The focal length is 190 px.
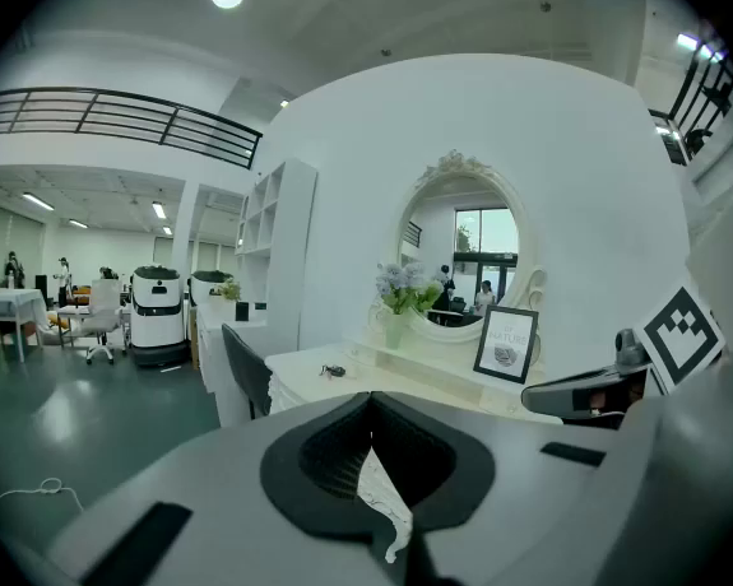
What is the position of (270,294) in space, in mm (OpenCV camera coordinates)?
(-608, 9, 1152)

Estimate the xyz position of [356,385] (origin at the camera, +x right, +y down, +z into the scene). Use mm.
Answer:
(-31, 285, 556)

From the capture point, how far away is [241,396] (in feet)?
3.151

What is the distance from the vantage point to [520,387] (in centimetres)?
39.7

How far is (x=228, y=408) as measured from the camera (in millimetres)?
906

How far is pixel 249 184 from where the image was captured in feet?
8.675

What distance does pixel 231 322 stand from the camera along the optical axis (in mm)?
1074

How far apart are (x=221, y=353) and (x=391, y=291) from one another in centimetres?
98.8

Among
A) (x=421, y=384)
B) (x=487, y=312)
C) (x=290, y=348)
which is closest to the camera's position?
(x=487, y=312)

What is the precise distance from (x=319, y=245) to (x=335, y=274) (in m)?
0.271

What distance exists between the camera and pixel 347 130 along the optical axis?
3.687 feet

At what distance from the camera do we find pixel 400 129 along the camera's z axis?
0.825m

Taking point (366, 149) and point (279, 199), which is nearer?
point (366, 149)

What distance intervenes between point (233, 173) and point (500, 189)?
3521 millimetres

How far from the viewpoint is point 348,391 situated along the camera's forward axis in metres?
0.514

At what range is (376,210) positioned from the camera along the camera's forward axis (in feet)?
3.012

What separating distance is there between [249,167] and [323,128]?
88.01 inches

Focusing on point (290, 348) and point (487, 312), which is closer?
point (487, 312)

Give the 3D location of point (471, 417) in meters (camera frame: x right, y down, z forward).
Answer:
(0.047, 0.055, 0.070)

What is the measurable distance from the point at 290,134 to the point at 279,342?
7.482 ft

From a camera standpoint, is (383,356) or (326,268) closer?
(383,356)

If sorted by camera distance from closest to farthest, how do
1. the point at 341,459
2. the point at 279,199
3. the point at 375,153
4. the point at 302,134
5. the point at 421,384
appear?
the point at 341,459 → the point at 421,384 → the point at 375,153 → the point at 279,199 → the point at 302,134

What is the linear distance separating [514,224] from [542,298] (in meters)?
0.263
